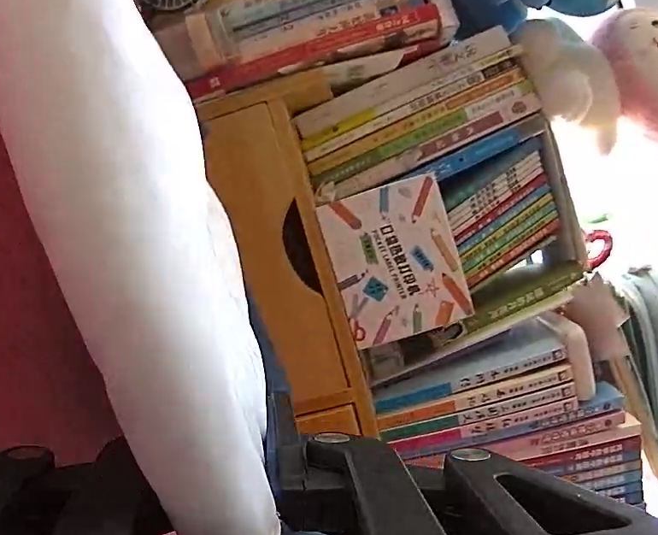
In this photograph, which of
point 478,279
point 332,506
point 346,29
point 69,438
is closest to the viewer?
point 332,506

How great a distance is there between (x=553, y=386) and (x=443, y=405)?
0.093 meters

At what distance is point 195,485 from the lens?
2.98 inches

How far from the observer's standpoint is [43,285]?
0.238 m

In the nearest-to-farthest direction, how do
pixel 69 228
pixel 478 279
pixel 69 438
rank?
pixel 69 228 → pixel 69 438 → pixel 478 279

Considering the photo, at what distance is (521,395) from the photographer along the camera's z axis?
49.6 centimetres

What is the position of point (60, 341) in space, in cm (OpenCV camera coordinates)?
(-10.8, 3.0, 24.1)

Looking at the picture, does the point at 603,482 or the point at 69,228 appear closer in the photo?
the point at 69,228

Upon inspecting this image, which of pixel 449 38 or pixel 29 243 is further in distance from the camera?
pixel 449 38

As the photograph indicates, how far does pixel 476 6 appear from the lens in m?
0.530

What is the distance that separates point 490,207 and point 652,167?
9.71 inches

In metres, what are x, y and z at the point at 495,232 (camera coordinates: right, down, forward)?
(0.144, -0.030, 0.542)

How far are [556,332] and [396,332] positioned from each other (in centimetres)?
14.6

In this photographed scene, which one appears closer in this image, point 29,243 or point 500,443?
point 29,243

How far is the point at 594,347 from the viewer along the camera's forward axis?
522 millimetres

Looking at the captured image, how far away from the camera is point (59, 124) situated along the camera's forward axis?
0.058 metres

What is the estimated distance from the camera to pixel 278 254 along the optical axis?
0.477 m

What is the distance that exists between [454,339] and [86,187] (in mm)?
496

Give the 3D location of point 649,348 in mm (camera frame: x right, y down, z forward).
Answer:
(299, 74, 539)

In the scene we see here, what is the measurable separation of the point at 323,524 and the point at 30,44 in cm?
7.9

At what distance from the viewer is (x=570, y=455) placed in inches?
20.15

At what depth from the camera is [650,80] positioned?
1.743ft

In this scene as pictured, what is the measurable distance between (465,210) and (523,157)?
70mm
